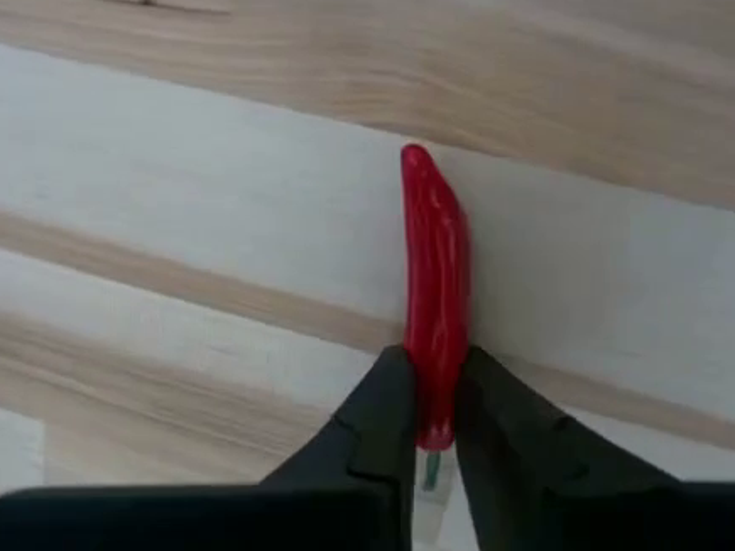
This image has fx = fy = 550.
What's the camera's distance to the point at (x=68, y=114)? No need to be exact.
About 11 cm.

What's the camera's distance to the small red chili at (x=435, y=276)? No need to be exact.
About 9 cm.

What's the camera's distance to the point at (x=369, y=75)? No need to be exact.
About 9 cm.

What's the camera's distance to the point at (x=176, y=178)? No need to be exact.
About 11 cm.

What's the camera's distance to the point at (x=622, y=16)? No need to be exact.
About 8 cm.

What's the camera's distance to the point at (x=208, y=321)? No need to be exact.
About 12 cm.

